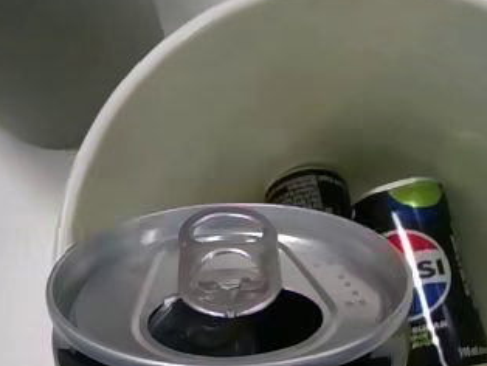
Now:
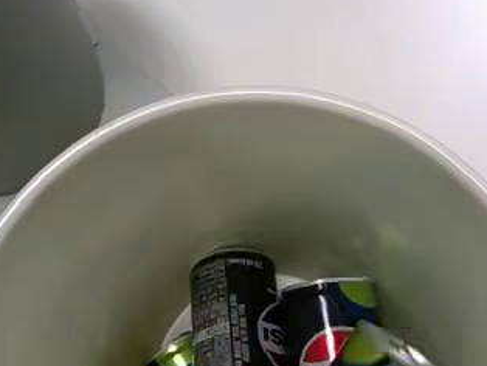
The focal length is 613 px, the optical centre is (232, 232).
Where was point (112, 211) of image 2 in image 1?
[194, 119]
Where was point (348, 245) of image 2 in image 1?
[418, 153]
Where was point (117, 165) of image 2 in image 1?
[200, 66]
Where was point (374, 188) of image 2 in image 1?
[448, 76]
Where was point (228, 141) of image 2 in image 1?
[304, 40]
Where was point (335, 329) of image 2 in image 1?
[411, 234]
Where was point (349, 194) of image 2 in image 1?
[422, 90]
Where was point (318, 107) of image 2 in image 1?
out of view
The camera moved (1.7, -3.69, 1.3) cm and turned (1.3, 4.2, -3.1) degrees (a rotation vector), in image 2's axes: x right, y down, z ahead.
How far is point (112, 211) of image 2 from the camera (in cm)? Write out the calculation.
Match in image 1: (194, 119)
Lens distortion: small
Corrected for the turn = (194, 119) rotated by (-1.3, -4.2, 3.1) degrees = (155, 129)
Parallax in y = 129 − 211 = -82 px
Pixels from centre = 129 − 232 = -103 px
Depth = (focal length × move down − pixels from centre × move ahead) / parallax = (613 × (-3.69) − (-103) × 1.3) / (-82) = (-2261.97 − (-133.9)) / (-82) = -2128.07 / (-82) = 26.0 cm
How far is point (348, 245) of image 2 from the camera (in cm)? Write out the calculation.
Match in image 1: (418, 153)
Lens distortion: small
Corrected for the turn = (418, 153) rotated by (-1.3, -4.2, 3.1) degrees = (373, 177)
Parallax in y = 177 − 245 = -68 px
Pixels from centre = 177 − 232 = -55 px
Depth = (focal length × move down − pixels from centre × move ahead) / parallax = (613 × (-3.69) − (-55) × 1.3) / (-68) = (-2261.97 − (-71.5)) / (-68) = -2190.47 / (-68) = 32.2 cm
